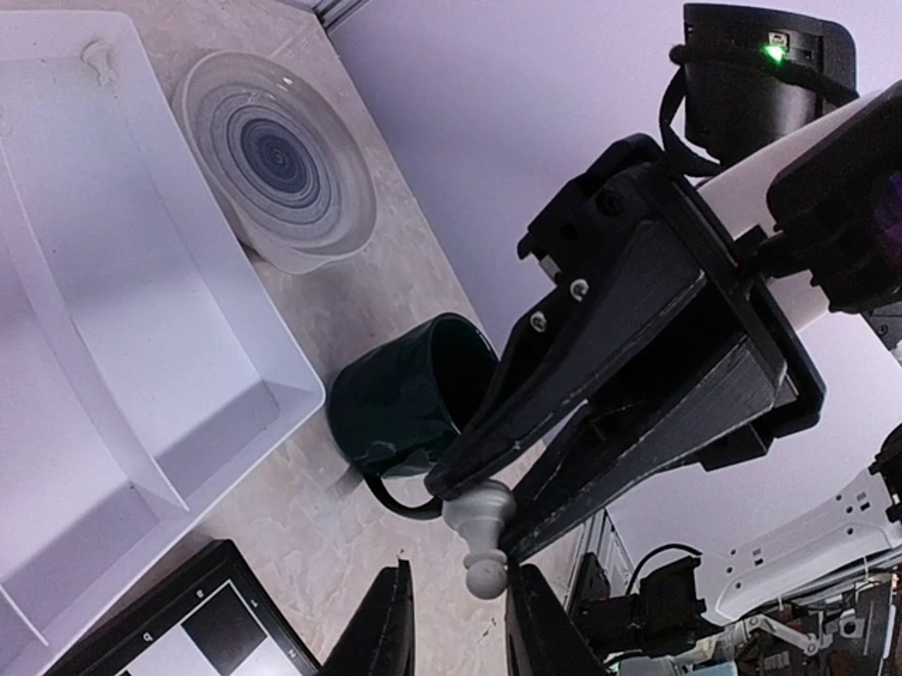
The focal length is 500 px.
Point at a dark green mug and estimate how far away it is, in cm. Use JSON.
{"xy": [402, 402], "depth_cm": 26.8}
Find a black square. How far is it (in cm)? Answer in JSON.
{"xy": [223, 630], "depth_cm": 17.1}
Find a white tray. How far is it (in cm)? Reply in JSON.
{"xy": [155, 372], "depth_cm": 20.9}
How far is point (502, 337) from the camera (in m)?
0.63
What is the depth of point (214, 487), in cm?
19.4
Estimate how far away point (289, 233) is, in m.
0.32
